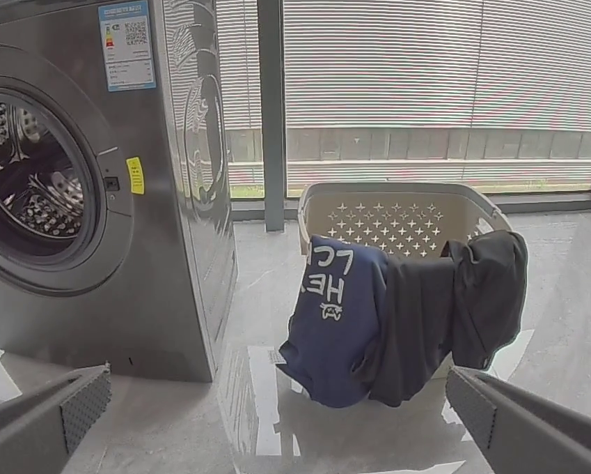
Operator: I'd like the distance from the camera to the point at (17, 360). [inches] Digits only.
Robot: 29.0
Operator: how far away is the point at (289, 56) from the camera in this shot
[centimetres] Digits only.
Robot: 111.9
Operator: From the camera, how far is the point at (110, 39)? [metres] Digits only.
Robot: 0.374
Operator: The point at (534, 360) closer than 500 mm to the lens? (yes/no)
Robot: no
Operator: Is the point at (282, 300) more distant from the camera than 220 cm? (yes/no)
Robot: no
